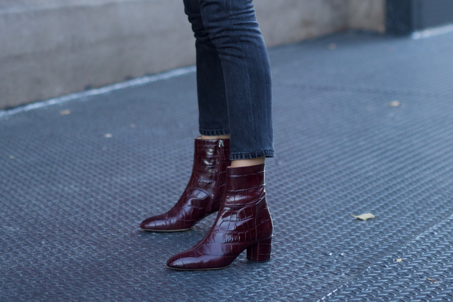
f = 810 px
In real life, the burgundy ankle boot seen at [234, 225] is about 0.9 ft long.
